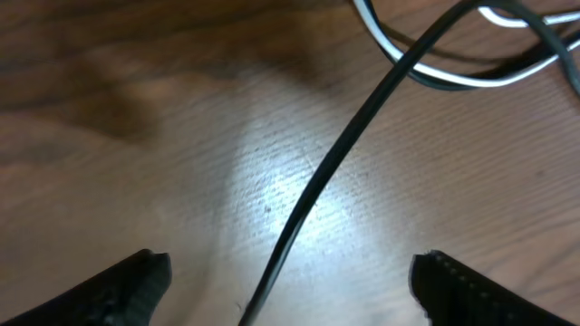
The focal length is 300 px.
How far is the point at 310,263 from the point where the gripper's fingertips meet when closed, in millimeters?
82

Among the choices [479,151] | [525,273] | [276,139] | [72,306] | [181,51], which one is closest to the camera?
[72,306]

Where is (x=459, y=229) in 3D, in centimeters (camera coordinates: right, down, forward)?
(10.6, 4.2, 18.5)

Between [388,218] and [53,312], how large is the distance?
152mm

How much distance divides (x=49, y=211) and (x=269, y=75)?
117mm

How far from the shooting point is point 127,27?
11.0cm

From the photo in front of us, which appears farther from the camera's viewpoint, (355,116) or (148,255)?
(355,116)

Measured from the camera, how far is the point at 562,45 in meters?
0.144

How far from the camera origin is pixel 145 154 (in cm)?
13.0

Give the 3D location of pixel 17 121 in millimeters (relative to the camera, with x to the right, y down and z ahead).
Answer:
(-109, -17, 115)

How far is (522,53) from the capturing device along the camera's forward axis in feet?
0.475

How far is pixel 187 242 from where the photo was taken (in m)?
0.151

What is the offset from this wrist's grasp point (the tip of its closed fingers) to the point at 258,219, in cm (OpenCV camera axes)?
(-1.7, -0.4, 5.8)

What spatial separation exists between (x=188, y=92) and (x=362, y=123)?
0.260ft

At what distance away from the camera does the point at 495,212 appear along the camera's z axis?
0.185 m

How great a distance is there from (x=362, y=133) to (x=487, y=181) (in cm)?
8.9

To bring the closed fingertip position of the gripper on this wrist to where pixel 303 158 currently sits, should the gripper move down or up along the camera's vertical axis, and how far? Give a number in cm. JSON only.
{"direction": "up", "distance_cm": 3.6}

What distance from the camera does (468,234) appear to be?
7.38 inches

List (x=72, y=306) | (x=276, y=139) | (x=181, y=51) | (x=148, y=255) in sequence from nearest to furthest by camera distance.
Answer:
(x=72, y=306)
(x=148, y=255)
(x=181, y=51)
(x=276, y=139)

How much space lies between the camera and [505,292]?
0.068 metres

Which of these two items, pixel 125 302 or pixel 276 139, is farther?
pixel 276 139

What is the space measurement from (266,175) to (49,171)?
0.308ft

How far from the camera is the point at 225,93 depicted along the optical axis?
12.6 cm

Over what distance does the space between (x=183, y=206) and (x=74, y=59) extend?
75mm

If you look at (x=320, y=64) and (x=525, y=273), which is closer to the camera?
(x=320, y=64)

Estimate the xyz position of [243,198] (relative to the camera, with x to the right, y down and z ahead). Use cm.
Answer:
(-2.4, 1.8, 14.7)

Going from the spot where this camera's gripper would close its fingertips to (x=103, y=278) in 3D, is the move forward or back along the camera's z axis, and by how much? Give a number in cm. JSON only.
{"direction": "back", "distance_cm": 2.2}
